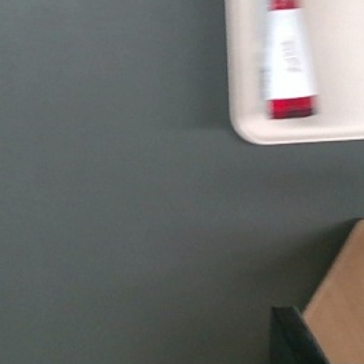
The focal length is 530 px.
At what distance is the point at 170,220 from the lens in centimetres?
58.2

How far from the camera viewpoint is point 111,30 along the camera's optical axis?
0.53 meters

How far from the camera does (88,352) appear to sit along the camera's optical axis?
0.62 m

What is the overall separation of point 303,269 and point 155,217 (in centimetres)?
17.1

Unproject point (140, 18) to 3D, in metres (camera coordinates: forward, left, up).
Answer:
(0.525, 0.043, 0.166)

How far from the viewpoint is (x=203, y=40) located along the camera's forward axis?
53.1 centimetres

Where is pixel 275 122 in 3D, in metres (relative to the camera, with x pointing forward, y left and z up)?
(0.551, -0.096, 0.062)

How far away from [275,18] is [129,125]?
0.632ft

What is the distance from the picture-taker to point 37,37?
1.739 feet

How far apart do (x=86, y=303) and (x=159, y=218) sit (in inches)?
5.18

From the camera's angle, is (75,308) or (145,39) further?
(75,308)

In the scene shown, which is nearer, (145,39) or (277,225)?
(145,39)

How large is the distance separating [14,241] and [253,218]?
266 mm

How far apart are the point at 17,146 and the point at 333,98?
33.5 cm

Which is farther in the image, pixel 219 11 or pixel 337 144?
pixel 337 144

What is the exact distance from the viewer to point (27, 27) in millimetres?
527

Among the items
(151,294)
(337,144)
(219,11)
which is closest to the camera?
(219,11)

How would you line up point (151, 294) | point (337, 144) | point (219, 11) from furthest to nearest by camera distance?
point (151, 294)
point (337, 144)
point (219, 11)

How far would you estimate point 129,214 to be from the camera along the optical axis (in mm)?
580

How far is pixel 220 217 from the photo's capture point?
1.906 ft

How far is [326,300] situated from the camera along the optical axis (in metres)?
0.57

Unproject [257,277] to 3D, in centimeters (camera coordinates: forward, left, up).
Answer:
(59.9, -8.2, -10.4)

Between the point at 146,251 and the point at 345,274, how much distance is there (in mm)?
208
